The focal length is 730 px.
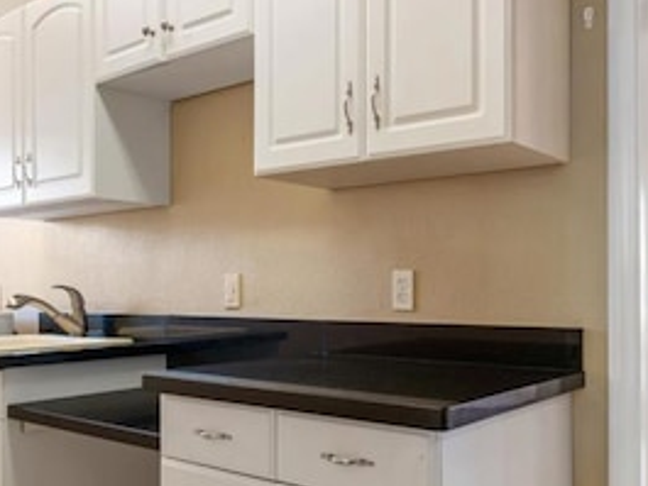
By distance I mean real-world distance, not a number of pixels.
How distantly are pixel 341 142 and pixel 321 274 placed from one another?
1.96 feet

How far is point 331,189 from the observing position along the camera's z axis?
7.37 ft

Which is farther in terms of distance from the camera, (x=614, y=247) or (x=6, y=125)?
(x=6, y=125)

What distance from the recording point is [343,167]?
187 cm

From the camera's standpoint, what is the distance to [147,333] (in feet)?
9.20

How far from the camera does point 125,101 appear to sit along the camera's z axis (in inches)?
107

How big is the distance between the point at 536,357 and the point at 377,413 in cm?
65

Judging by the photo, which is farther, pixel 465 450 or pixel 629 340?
pixel 629 340

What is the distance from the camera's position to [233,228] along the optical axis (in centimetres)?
256

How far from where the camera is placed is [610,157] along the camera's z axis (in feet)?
5.46

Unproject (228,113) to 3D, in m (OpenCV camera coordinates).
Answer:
(-0.32, -0.45, 2.60)

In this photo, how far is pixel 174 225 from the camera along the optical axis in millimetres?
2773

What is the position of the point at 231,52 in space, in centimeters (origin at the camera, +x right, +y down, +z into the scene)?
(-28, -58, 227)

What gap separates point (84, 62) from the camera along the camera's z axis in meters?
2.65

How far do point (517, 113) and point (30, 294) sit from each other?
8.65 feet

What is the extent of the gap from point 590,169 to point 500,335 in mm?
469

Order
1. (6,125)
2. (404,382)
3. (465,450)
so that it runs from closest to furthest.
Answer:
(465,450) → (404,382) → (6,125)

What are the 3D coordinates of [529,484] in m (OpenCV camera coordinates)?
(0.44, 0.51, 1.50)

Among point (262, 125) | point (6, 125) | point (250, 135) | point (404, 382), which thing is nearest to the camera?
point (404, 382)

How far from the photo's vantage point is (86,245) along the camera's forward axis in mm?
3152

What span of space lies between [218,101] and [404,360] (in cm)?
119

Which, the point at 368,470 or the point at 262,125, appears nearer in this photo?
the point at 368,470

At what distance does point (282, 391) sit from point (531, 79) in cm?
85
